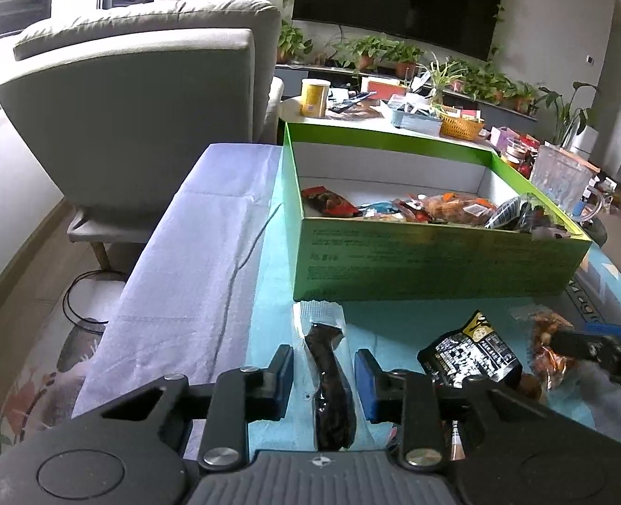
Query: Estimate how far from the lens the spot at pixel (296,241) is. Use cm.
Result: Approximately 22.9 centimetres
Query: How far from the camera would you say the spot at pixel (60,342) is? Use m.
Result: Approximately 0.742 metres
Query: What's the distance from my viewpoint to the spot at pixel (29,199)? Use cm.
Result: Approximately 95.0 centimetres
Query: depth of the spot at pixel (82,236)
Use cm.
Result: Approximately 84.3 centimetres
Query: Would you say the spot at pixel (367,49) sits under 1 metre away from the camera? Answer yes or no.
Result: No
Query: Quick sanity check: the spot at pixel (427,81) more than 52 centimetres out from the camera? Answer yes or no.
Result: Yes
